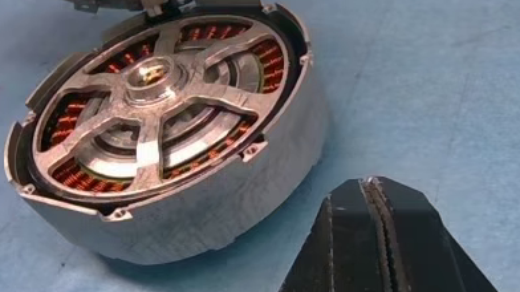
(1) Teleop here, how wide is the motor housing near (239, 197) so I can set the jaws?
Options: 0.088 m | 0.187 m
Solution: 0.088 m
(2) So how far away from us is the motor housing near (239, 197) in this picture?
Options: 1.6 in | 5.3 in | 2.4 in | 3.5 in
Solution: 5.3 in
